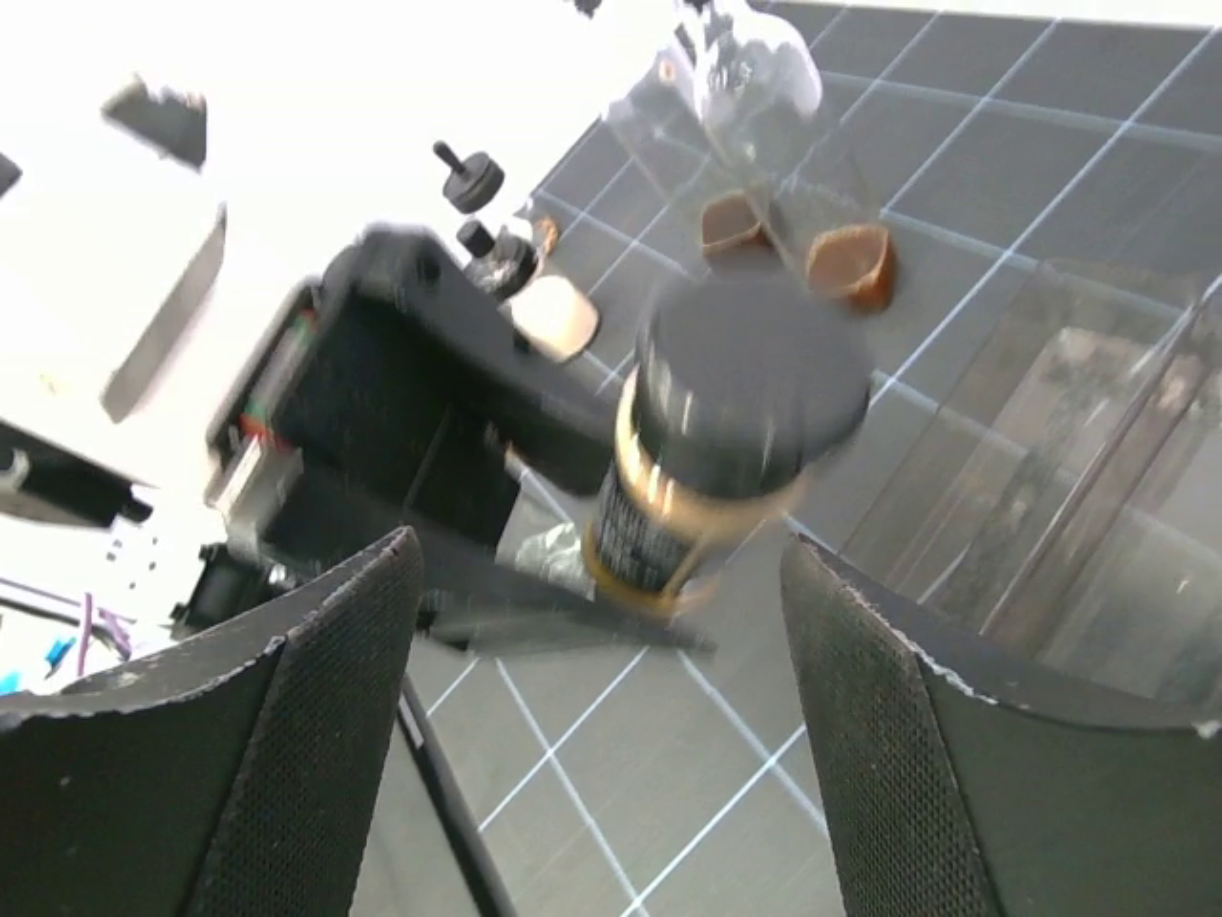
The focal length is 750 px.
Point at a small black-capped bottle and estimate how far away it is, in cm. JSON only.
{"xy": [749, 383], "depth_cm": 12.1}
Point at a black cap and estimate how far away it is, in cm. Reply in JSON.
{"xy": [472, 182], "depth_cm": 70.0}
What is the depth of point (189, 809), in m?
0.068
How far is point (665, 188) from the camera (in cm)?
53.4
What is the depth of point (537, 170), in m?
0.896
